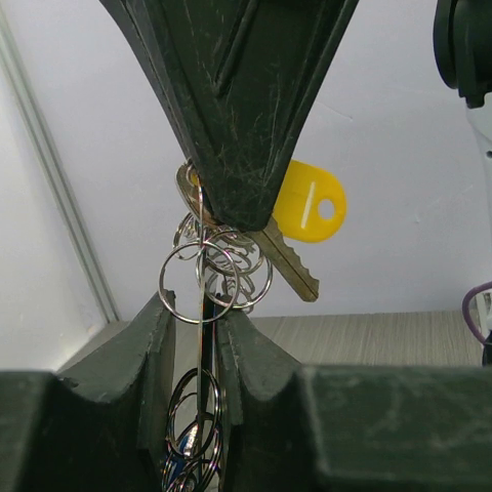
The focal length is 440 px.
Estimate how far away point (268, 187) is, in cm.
11.4
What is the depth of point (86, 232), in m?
0.953
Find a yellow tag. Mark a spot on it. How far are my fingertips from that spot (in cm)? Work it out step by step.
Where the fingertips would meet: at (193, 302), depth ≈ 14.9 cm
Yellow tag: at (311, 185), depth ≈ 12.5 cm
Forward = object depth - fingertip depth = 12.5 - 14.9 = -2.4 cm
Right of the fingertips ≈ 3.4 cm
Down from the fingertips ≈ -3.6 cm
Distance = √(forward² + right² + down²) = √((-2.4)² + 3.4² + (-3.6)²) = 5.5 cm
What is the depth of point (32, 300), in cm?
85.4
